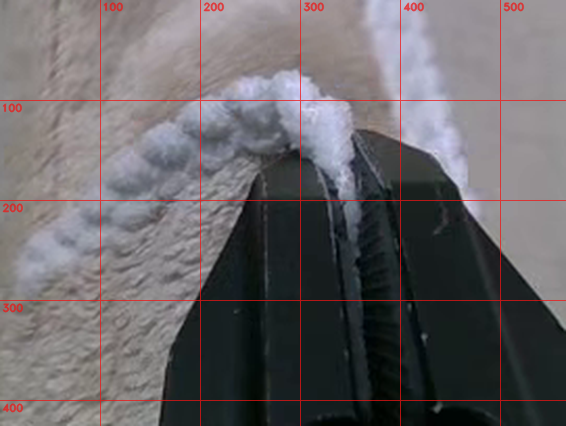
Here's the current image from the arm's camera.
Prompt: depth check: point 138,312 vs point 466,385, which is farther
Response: point 138,312

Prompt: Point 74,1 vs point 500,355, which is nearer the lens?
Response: point 500,355

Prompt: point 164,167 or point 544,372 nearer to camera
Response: point 544,372

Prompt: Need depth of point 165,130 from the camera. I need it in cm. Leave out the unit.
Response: 11.0

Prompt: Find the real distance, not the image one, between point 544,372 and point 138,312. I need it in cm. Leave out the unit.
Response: 6.1

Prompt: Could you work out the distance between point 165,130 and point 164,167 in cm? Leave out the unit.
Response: 0.5

